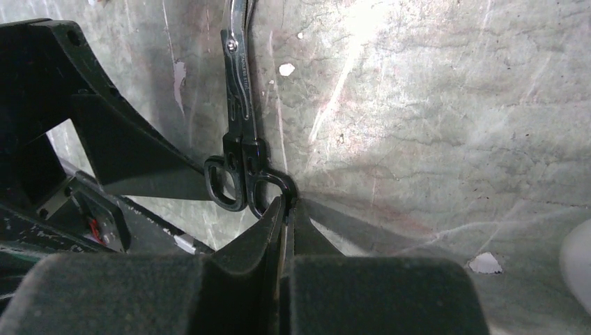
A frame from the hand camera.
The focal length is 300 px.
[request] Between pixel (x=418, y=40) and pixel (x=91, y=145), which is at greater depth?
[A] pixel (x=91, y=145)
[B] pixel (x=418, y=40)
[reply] A
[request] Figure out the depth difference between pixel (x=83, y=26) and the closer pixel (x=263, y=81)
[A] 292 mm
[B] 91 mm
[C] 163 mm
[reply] B
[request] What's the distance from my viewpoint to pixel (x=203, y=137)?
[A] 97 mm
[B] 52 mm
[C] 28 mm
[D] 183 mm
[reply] D
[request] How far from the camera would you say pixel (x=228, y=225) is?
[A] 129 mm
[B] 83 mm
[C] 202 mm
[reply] C
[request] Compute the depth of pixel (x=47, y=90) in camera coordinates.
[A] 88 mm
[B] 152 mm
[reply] B
